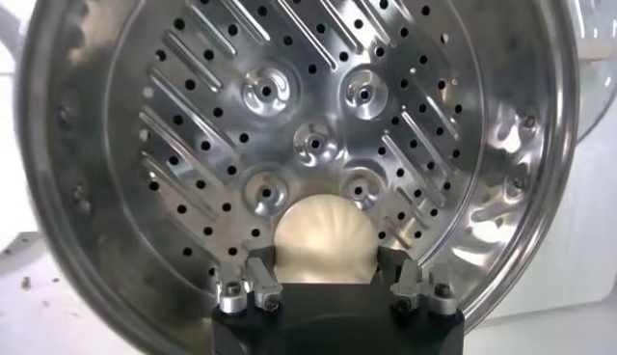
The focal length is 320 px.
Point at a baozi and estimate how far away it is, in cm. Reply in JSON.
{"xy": [321, 239], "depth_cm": 22.2}
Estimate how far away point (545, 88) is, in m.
0.195
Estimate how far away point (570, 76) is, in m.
0.185
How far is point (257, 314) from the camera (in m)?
0.140
